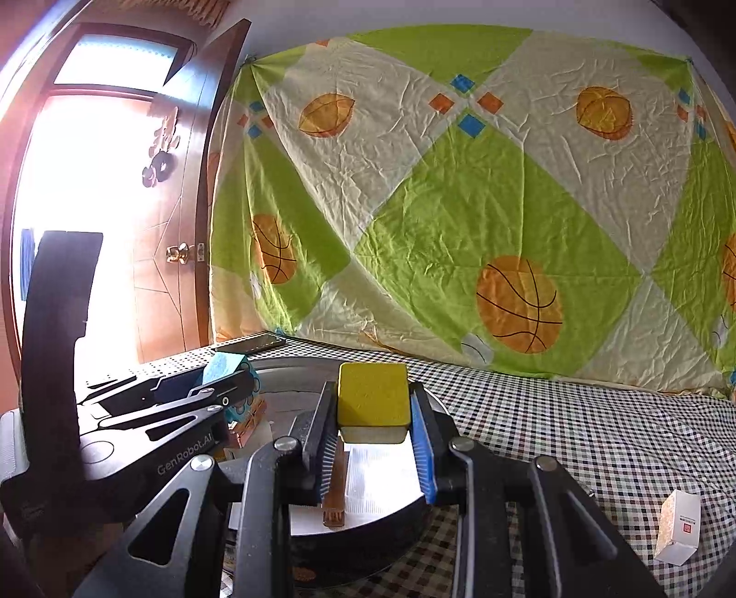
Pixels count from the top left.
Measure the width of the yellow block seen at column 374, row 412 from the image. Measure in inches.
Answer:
1.1 in
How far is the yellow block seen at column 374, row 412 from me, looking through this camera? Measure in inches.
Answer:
4.0 in
